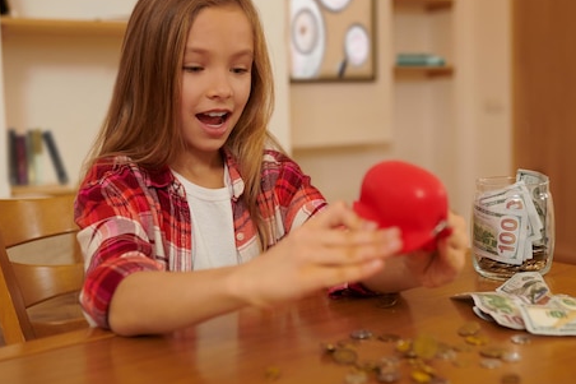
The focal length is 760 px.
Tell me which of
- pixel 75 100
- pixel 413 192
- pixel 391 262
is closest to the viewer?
pixel 413 192

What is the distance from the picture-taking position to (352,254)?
0.79m

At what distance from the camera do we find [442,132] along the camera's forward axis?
197 inches

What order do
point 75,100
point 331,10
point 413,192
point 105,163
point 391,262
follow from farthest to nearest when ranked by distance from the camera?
point 331,10
point 75,100
point 105,163
point 391,262
point 413,192

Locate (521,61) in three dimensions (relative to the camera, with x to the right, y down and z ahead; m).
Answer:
(1.45, -0.80, 4.66)

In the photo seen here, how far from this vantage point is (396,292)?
1.08m

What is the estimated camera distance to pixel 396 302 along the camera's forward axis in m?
1.04

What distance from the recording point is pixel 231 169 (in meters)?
1.39

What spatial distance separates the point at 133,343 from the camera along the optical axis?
90 centimetres

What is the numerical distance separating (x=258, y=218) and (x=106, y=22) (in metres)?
2.12

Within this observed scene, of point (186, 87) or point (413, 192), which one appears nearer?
point (413, 192)

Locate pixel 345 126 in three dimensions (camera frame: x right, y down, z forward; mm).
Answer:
(328, -368, 4301)

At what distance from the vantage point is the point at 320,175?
451 centimetres

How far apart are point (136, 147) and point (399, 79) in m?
3.83

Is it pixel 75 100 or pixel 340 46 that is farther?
pixel 340 46

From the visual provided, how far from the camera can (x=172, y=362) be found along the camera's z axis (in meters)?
0.82

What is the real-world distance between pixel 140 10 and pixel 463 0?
3860 millimetres

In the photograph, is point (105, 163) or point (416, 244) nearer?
point (416, 244)

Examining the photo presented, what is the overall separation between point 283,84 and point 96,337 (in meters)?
2.86

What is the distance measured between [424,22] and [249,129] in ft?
12.6

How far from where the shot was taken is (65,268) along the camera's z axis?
132cm

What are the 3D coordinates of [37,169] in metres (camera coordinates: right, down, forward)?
(-1.08, -0.10, 3.32)

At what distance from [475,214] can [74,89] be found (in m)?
2.70
